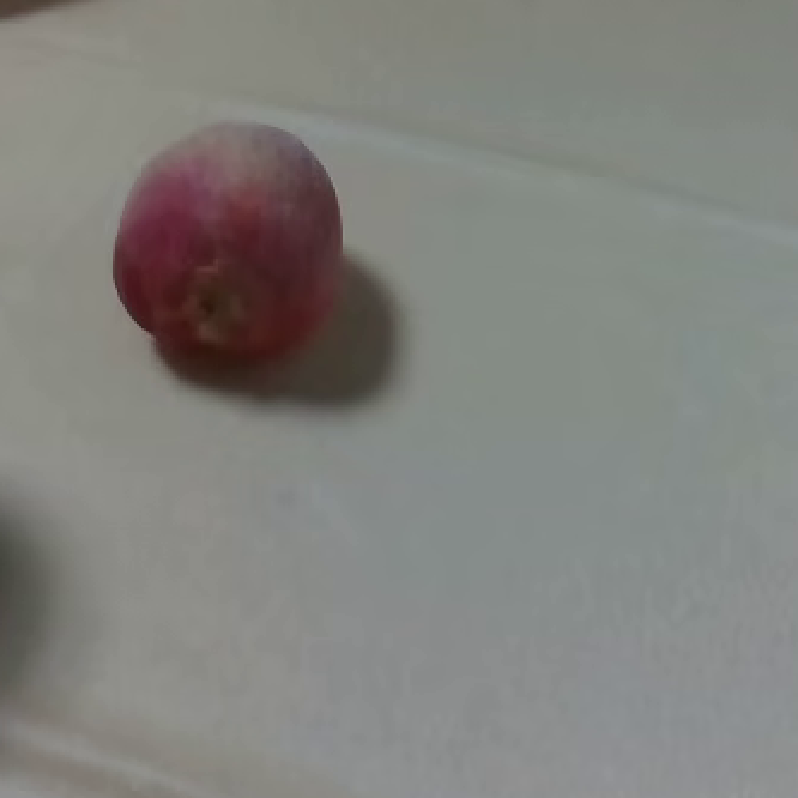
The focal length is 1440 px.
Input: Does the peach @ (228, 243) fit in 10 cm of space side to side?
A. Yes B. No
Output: A. Yes
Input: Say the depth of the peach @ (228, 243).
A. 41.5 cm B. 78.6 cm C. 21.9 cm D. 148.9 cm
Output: A. 41.5 cm
